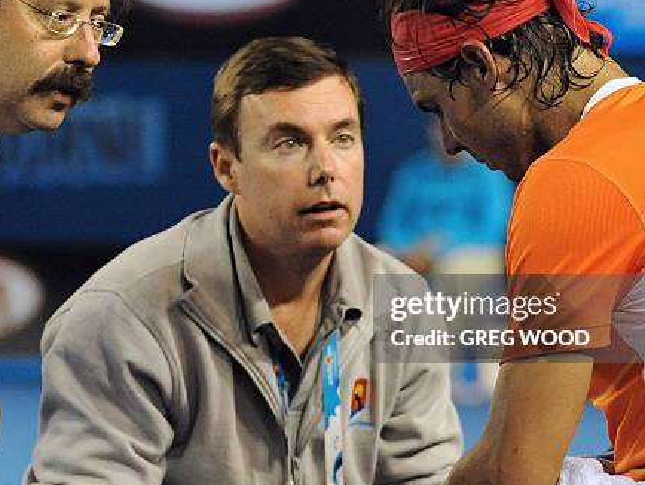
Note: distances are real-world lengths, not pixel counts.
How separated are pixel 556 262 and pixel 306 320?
2.16 meters

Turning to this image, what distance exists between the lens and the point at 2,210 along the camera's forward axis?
1552cm

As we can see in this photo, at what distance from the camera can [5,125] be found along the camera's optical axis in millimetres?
5934

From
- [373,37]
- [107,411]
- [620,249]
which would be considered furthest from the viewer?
[373,37]

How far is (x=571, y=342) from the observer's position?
469cm

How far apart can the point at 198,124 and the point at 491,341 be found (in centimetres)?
973

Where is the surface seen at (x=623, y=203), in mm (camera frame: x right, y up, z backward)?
(443, 58, -4664)

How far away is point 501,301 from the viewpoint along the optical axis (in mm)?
5837

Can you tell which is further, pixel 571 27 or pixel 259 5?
pixel 259 5

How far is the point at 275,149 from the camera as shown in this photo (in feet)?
22.7

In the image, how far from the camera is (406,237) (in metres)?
14.8

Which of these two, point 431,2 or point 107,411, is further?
point 107,411

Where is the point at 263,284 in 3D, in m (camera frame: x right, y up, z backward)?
(-0.13, -0.09, -6.80)

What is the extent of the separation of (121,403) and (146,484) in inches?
6.6

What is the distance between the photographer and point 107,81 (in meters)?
15.4

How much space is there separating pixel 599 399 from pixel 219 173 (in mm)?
2256

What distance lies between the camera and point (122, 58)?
1547cm

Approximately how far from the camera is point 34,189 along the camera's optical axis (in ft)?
50.7

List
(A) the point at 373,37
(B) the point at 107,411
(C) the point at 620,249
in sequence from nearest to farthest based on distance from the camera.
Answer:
(C) the point at 620,249 → (B) the point at 107,411 → (A) the point at 373,37

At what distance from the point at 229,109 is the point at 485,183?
24.8ft

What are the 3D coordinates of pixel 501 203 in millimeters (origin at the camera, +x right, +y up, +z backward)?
(836, 184, -14797)

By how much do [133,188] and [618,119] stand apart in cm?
1067

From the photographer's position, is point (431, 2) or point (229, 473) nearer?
point (431, 2)
